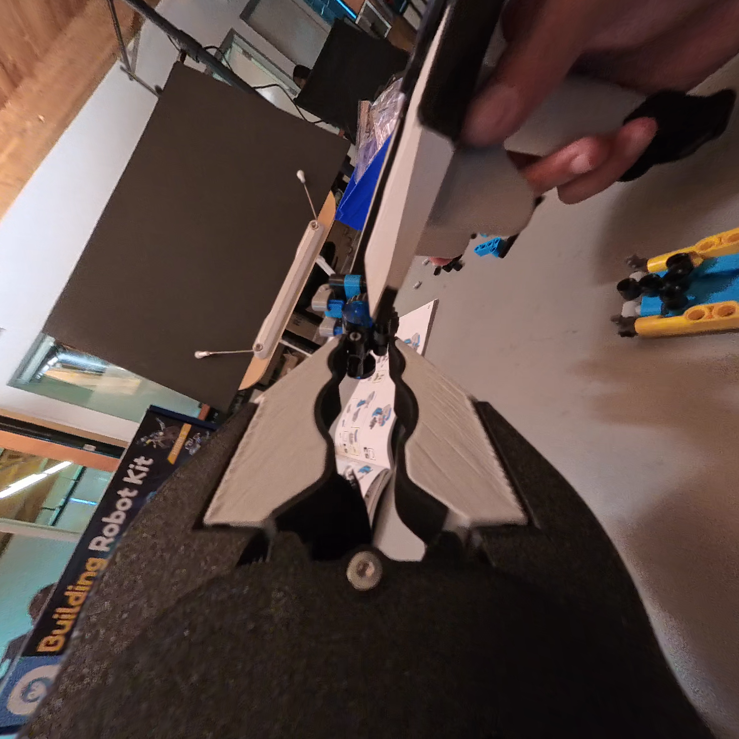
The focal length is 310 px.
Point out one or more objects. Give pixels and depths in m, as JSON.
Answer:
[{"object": "assembly", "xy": [354, 316], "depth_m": 0.133}]

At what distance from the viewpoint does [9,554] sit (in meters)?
2.834

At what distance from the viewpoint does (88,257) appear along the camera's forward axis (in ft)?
1.455

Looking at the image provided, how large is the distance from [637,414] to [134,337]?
54.6cm

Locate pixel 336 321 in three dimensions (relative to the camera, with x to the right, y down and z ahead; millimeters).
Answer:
(-17, -25, 162)

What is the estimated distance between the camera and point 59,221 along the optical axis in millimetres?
2927

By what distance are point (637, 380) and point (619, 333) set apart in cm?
2.3

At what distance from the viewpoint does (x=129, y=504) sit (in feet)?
1.154

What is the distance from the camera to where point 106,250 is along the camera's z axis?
0.444 metres

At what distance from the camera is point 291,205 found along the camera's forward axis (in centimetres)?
45.4

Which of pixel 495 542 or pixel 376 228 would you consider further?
pixel 376 228

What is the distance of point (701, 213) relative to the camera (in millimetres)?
149

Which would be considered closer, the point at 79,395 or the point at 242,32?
the point at 79,395

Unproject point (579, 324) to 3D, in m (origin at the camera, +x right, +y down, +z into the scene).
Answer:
(0.122, -0.026, 0.181)

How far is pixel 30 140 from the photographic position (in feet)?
9.383

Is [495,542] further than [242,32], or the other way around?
[242,32]

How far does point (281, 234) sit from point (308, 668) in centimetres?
48.8

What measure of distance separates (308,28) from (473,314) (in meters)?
6.247
